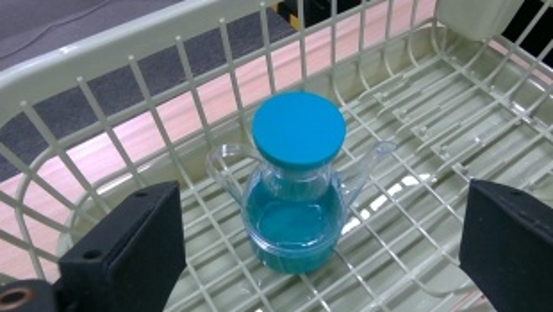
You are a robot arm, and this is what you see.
Q: Which object has the greater depth, the basket near (x=91, y=50) or the spot at pixel (x=182, y=202)? Write 'null' for anything that's not in the picture.
A: the spot at pixel (x=182, y=202)
Q: Tell me if the spot at pixel (x=255, y=191) is nearer to the camera than 5.4 inches. Write 1 for yes and 0 for no.
A: 0
Q: From this vantage point, how far off is the jug near (x=298, y=198)? Write 'null' for anything that's not in the picture.
A: 7.7 inches
